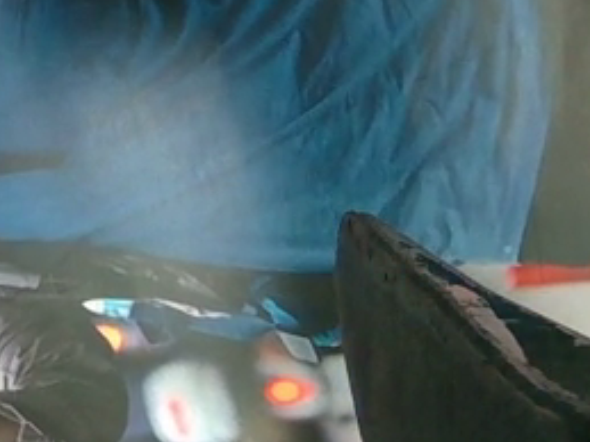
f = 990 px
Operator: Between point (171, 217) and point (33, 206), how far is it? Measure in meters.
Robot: The real-world distance between point (33, 206) and point (171, 217) is approximately 0.028 metres.
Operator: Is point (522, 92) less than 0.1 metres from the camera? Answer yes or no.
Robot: no
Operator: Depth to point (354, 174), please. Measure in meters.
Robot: Along the camera's viewing axis, point (354, 174) is 0.194 metres out.
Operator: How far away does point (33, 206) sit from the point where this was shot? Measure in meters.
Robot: As far as I can tell, point (33, 206) is 0.190 metres from the camera.
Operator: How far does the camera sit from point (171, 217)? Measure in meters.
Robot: The camera sees point (171, 217) at a depth of 0.194 metres.
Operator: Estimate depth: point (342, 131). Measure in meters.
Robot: Measured from the camera, point (342, 131) is 0.189 metres away.
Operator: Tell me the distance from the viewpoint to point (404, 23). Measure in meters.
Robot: The distance from the camera to point (404, 23) is 0.179 metres.
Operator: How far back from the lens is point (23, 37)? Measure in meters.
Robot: From where the picture was taken, point (23, 37) is about 0.172 metres away.
